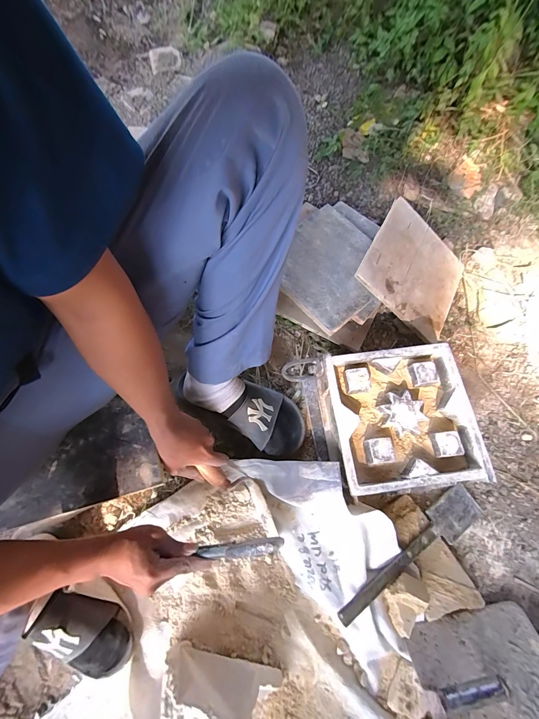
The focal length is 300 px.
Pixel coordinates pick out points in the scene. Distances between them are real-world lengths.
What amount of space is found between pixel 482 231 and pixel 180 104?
0.829 m

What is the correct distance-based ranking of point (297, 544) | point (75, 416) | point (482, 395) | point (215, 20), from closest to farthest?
point (75, 416) → point (297, 544) → point (482, 395) → point (215, 20)

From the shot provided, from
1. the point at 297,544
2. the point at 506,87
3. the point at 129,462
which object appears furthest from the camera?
the point at 506,87

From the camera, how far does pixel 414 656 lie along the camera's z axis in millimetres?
469

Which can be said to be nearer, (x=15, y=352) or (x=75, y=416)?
(x=15, y=352)

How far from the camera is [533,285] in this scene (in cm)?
72.8

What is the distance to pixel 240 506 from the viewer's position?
1.816 feet

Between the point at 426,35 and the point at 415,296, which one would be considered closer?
the point at 415,296

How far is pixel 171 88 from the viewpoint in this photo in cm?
89.3

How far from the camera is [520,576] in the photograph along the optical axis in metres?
0.527

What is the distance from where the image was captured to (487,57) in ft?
2.248

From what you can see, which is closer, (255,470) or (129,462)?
(129,462)

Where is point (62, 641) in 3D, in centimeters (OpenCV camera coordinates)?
(-30.0, 40.9, 42.8)

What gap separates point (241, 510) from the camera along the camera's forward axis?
0.553m

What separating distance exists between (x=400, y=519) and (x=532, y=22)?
1.472 metres

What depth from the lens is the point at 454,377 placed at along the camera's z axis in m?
0.515

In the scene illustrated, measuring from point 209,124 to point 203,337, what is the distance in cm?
27.4

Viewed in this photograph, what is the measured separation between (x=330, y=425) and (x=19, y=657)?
25.66 inches

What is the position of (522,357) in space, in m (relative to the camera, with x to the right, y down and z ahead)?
(0.578, -0.004, 0.673)

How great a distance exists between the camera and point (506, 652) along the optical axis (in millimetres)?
461

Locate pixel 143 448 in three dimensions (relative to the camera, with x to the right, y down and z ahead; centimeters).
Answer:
(-20.3, 14.2, 47.4)

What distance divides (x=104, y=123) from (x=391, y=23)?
1.144 meters

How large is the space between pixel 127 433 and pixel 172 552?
19.0 centimetres
